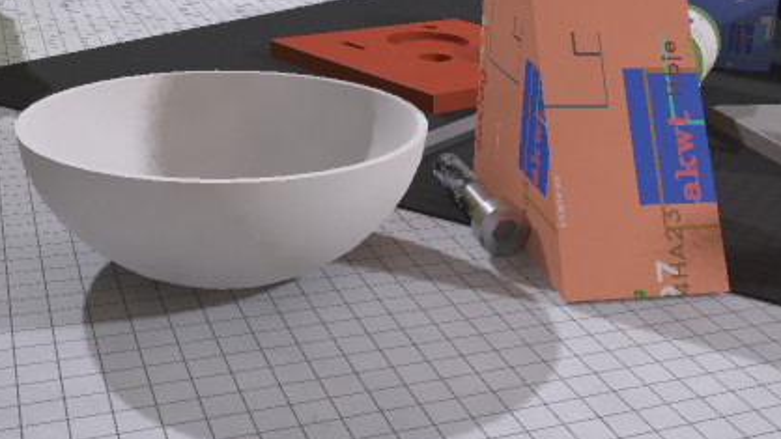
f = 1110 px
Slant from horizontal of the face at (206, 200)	80 degrees
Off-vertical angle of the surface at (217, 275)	47 degrees
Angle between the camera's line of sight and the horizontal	21 degrees
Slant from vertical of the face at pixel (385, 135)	20 degrees
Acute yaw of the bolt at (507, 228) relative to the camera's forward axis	14 degrees
